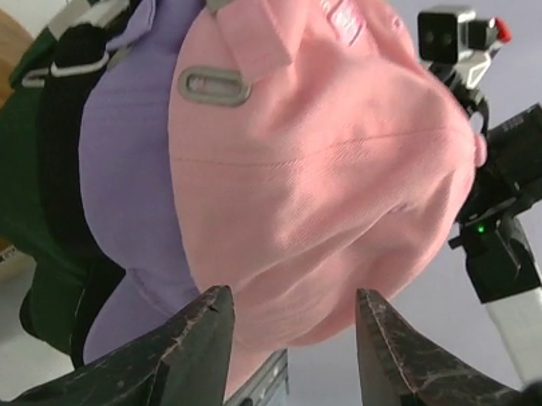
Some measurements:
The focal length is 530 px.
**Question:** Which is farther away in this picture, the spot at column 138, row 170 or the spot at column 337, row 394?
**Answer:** the spot at column 337, row 394

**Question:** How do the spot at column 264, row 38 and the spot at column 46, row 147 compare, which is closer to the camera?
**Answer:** the spot at column 264, row 38

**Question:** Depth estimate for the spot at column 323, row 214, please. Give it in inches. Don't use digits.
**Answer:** seven inches

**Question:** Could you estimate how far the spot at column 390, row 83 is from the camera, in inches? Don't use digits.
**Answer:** eight inches

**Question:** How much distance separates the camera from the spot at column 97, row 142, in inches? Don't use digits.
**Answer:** eight inches

